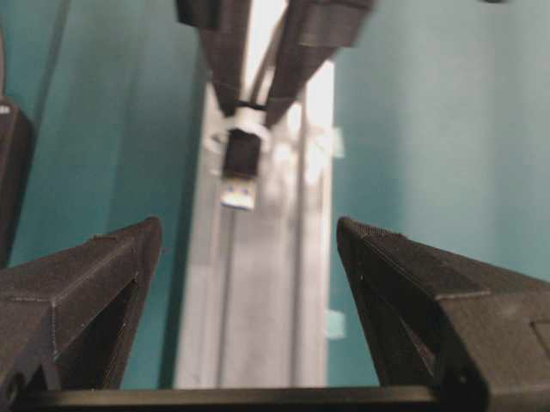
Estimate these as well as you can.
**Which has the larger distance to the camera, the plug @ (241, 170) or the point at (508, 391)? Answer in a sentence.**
The plug @ (241, 170) lies farther out.

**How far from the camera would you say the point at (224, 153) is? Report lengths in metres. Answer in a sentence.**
It's roughly 0.214 metres from the lens.

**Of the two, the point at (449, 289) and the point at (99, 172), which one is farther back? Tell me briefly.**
The point at (99, 172), I'd say.

